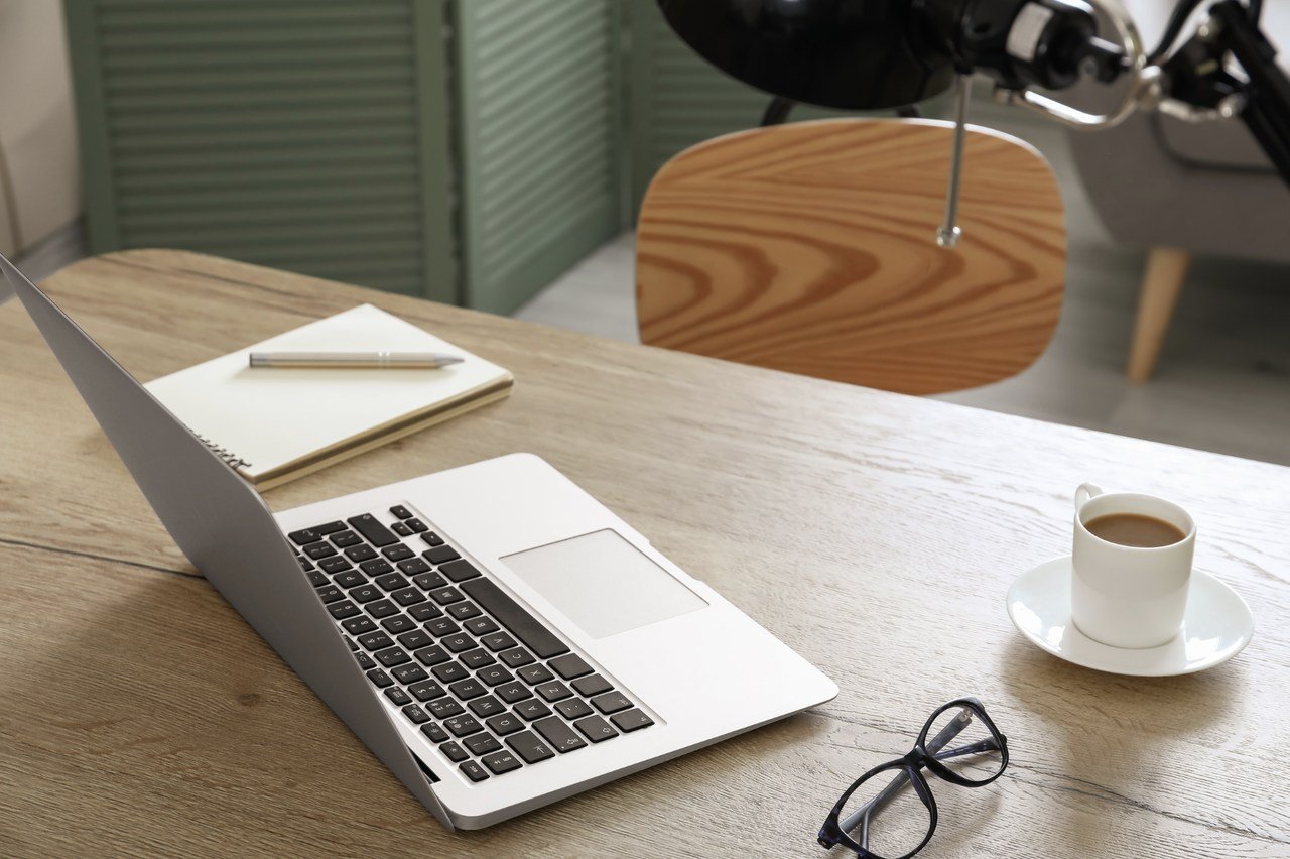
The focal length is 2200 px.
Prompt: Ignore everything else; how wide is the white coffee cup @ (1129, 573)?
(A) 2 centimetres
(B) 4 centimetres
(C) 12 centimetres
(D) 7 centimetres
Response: D

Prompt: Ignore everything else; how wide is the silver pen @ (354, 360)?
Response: 1 centimetre

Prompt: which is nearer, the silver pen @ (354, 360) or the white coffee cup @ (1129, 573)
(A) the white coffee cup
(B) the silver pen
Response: A

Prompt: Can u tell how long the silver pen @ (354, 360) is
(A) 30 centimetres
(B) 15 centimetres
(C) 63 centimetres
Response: B

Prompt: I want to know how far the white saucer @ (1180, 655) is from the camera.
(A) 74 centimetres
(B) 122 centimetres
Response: B

